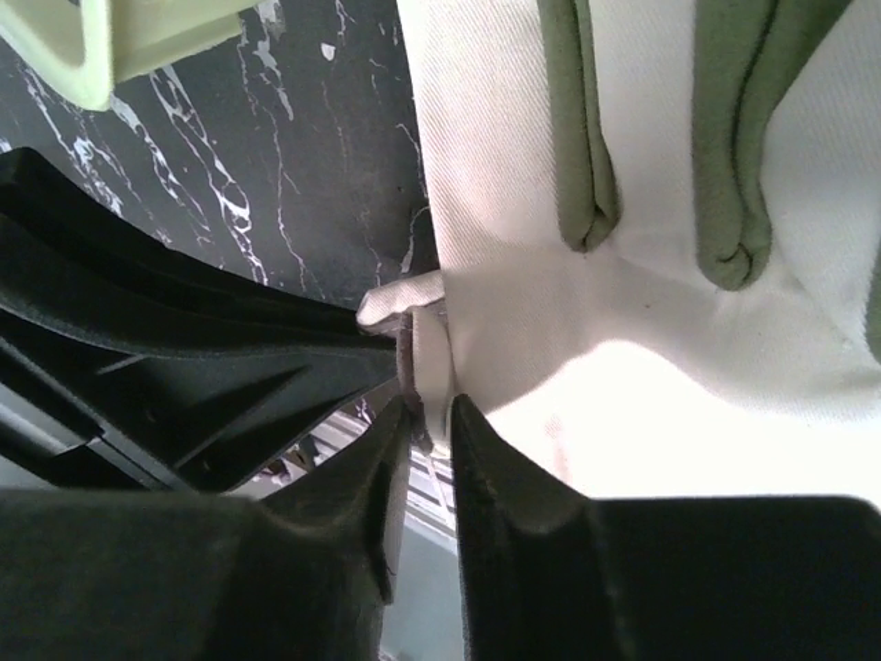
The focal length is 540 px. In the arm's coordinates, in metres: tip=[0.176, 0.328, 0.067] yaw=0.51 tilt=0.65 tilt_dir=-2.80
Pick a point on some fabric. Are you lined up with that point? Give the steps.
Fabric: at (640, 379)
Spot straight below the gripper: (432, 407)
Gap right in the picture ≈ 0.044 m
Gap up in the picture ≈ 0.017 m
Picture right, in the arm's axes = (cos(yaw), sin(yaw)) = (cos(0.51), sin(0.51)) = (0.873, 0.488)
Picture up, in the arm's axes = (-sin(yaw), cos(yaw)) = (-0.488, 0.873)
Move = gap right * picture right + gap up * picture up = 0.044 * (0.873, 0.488) + 0.017 * (-0.488, 0.873) = (0.030, 0.036) m
Target = tip + move = (0.176, 0.328) + (0.030, 0.036) = (0.206, 0.364) m
Distance to move = sqrt(0.030^2 + 0.036^2) = 0.047 m
Lined up (within 0.02 m)? 0.047 >= 0.02, so no
